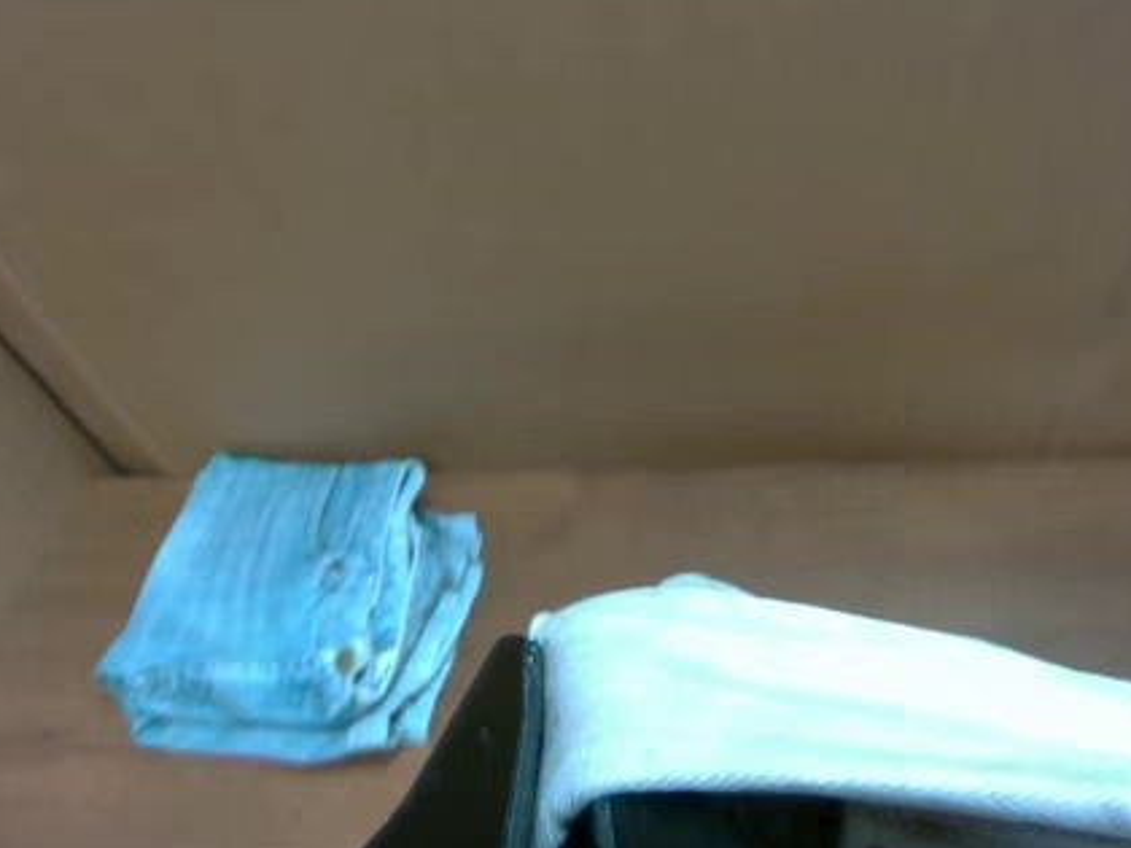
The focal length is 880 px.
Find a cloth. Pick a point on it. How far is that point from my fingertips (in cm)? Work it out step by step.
Where the fingertips would meet: pixel (555, 683), depth ≈ 9.5 cm
Cloth: pixel (276, 663), depth ≈ 66.2 cm
Ahead = object depth − fingertip depth = 66.2 − 9.5 = 56.7 cm
Right of the fingertips ≈ -21.8 cm
Down from the fingertips ≈ 18.7 cm
Straight-line distance = √(ahead² + right² + down²) = √(56.7² + (-21.8)² + 18.7²) = 63.6 cm
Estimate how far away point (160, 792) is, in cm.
64.2
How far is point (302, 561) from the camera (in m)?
0.720
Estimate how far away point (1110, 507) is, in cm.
70.8
